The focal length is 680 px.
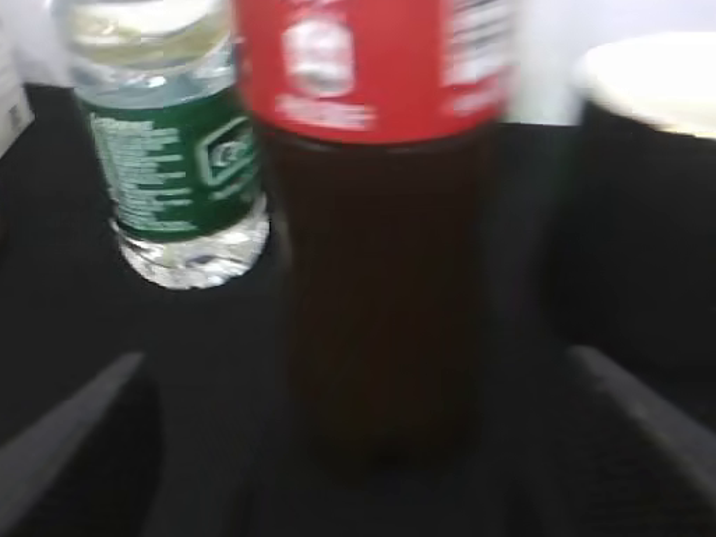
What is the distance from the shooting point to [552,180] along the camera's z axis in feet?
1.127

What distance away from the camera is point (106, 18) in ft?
0.723

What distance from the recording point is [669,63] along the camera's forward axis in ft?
0.828

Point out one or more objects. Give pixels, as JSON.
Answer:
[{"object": "black cup", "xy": [684, 205]}, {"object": "water bottle", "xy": [176, 137]}, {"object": "cola", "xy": [378, 233]}]

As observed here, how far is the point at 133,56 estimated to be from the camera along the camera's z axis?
224 millimetres

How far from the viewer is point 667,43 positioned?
0.255 meters
